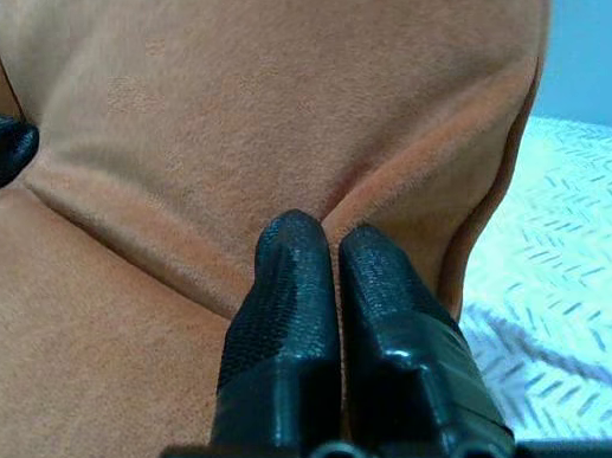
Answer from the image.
What is the distance between the camera and the spot at (19, 208) in m? Tell me briefly.
Answer: 0.149 m from the camera.
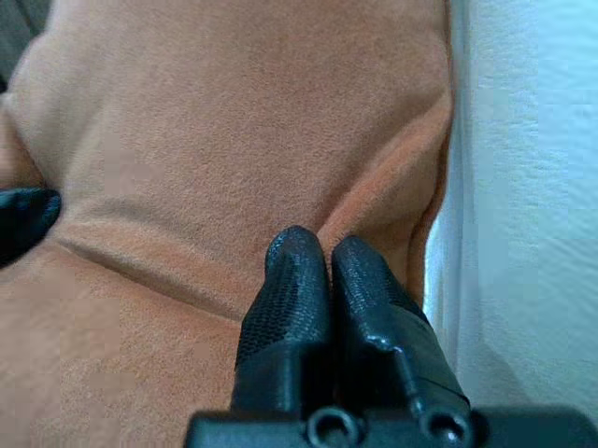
What is the distance between the camera and the spot at (418, 270) in m? Tell me briefly.
Answer: 0.120 m from the camera.
